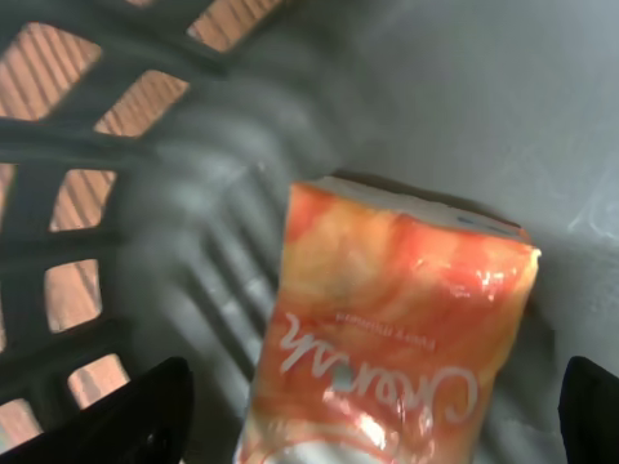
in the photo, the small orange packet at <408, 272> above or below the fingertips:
above
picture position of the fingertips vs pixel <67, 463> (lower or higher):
higher
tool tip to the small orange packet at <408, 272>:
33 mm
